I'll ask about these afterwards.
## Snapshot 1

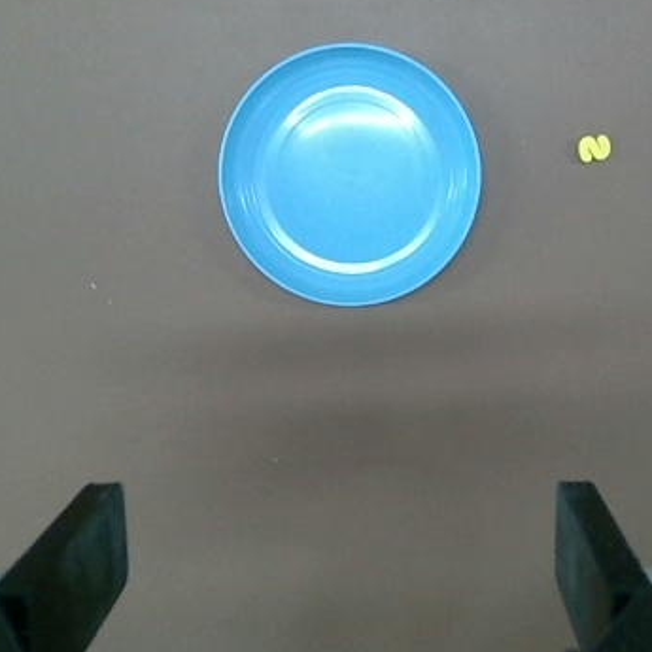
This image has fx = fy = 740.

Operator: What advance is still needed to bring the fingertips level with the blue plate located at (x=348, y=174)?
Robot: 412 millimetres
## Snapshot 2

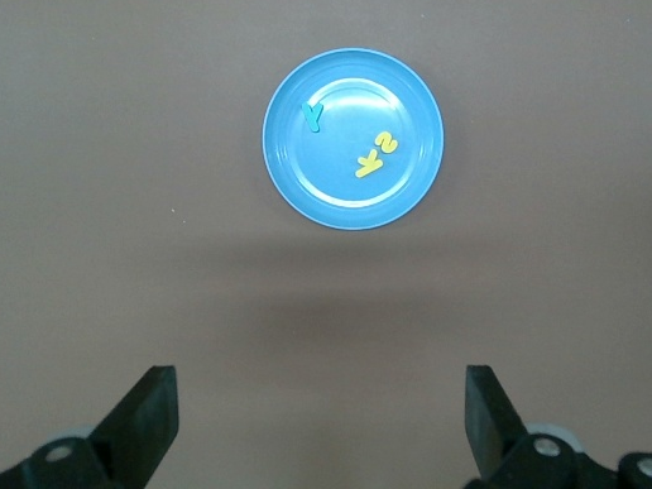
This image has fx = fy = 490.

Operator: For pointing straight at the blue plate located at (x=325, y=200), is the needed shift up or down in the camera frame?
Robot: up
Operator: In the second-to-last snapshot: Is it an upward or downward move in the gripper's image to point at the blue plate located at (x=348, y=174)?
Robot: up
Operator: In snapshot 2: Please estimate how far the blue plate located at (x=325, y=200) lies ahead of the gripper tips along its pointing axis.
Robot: 395 millimetres
